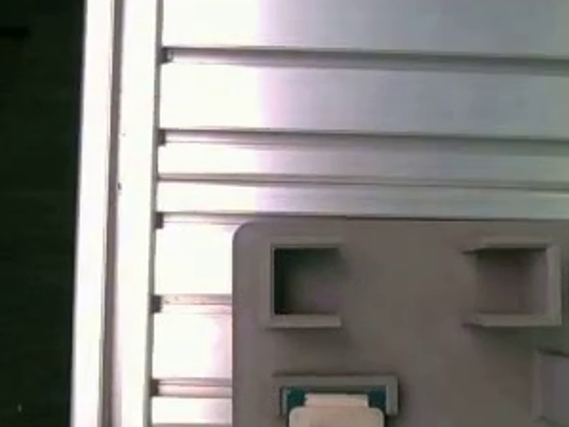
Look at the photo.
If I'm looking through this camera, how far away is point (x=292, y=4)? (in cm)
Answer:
around 37.3 centimetres
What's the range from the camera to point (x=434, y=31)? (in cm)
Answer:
around 37.2 centimetres
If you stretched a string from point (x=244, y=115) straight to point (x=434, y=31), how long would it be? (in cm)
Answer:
around 10.1 centimetres
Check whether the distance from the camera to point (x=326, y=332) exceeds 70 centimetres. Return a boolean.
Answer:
false
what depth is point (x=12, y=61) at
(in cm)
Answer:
around 121.4 centimetres
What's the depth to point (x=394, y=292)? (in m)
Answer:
around 0.354 metres
